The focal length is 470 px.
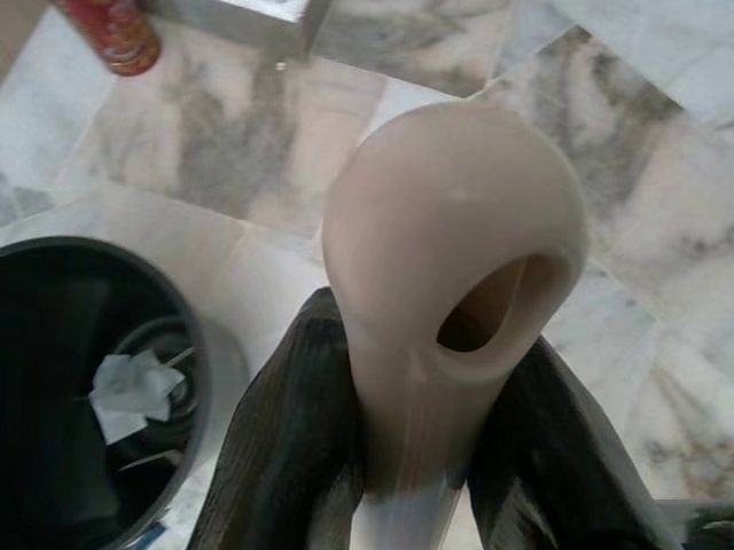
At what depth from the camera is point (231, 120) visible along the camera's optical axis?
0.772m

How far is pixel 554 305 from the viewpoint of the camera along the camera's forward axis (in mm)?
61

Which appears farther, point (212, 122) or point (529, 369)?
point (212, 122)

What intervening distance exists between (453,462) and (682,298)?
79.8 centimetres

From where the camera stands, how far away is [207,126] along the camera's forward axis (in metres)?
0.770

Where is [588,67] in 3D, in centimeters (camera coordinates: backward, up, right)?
(-81.0, 36.1, 37.8)

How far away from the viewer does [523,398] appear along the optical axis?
62 millimetres

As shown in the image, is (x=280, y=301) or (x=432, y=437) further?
(x=280, y=301)

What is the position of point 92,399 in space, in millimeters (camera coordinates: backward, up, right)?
(-647, -174, -389)

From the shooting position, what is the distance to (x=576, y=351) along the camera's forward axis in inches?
27.37

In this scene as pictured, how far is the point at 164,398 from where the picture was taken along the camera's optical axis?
2.142 feet

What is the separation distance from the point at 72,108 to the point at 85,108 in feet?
0.068

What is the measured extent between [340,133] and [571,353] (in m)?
0.500

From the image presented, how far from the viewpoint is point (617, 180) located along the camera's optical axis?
0.759m

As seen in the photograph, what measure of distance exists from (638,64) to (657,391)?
0.556m

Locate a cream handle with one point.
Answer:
(453, 285)

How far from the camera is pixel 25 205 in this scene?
736 mm
